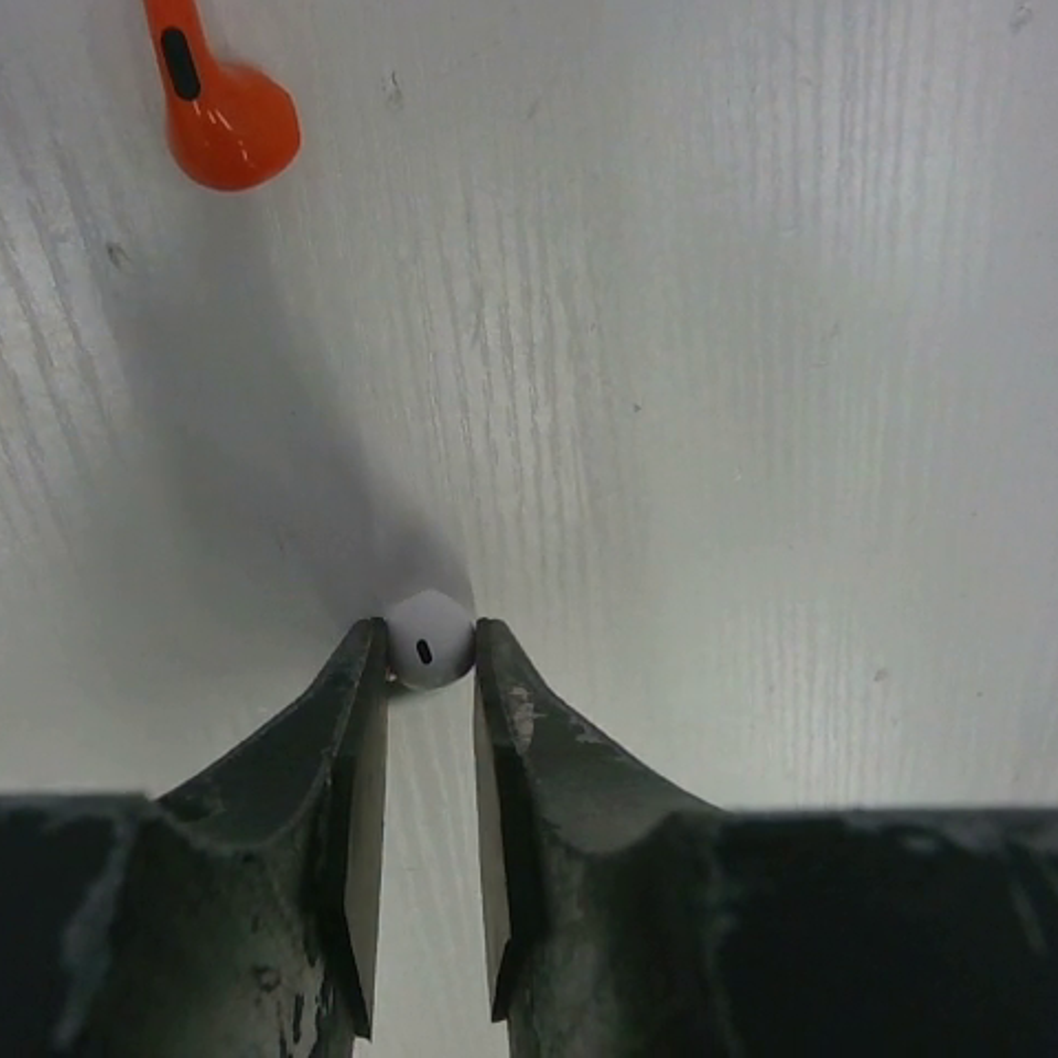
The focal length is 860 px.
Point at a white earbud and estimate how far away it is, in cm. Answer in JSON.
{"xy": [433, 629], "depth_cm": 14.6}
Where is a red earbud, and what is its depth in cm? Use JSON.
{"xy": [236, 137], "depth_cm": 10.5}
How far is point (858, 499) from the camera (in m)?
0.164
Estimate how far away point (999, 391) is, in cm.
16.1
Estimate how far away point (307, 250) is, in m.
0.121
